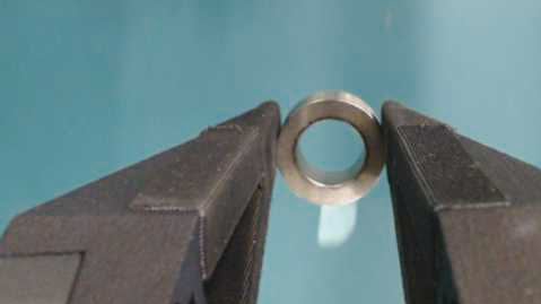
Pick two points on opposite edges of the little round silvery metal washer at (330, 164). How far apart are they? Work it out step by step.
Real size ~ 2.5 cm
Edge pixels: (330, 92), (330, 205)
Size in pixels = 205 - 92 = 113 px
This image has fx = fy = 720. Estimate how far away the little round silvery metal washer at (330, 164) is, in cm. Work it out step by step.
Depth = focal length * real size / size in pixels = 720 * 2.5 / 113 = 15.9 cm
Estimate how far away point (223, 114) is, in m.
0.24
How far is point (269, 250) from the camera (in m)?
0.23
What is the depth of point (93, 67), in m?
0.24
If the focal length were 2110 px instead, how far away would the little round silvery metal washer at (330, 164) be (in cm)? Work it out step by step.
Depth = focal length * real size / size in pixels = 2110 * 2.5 / 113 = 46.7 cm
